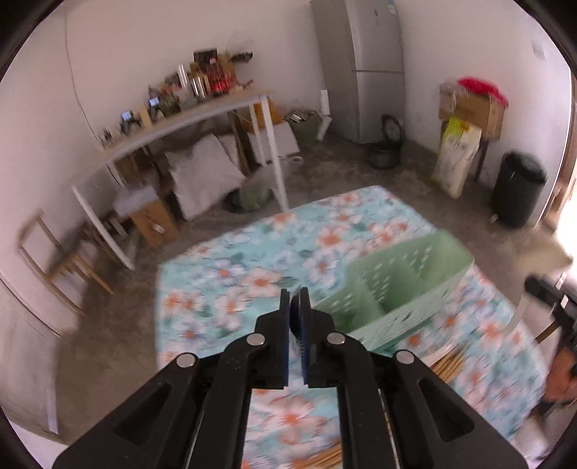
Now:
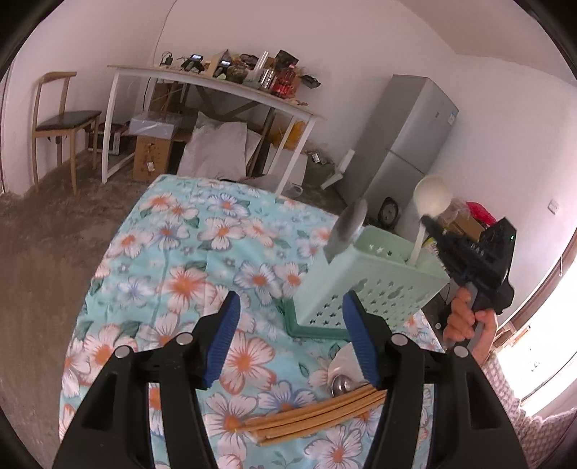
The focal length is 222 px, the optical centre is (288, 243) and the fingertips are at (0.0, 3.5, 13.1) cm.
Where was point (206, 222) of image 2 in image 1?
[215, 305]
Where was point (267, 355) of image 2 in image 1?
[307, 408]
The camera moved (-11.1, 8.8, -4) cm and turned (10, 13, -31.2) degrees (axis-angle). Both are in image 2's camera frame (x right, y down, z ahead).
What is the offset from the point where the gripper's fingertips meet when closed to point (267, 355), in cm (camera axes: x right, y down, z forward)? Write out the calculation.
Same point in image 1: (307, 408)
Lens distortion: too large to triangulate
Estimated depth ≈ 20.2 cm
Right of the camera ≈ -2.1 cm
Down from the camera ≈ 11.2 cm
Offset = (right, down, depth) - fingertips = (-2.1, 11.2, 20.2) - (0.0, 3.5, 13.1) = (-2.1, 7.7, 7.1) cm
Is that point where the fingertips would close? no
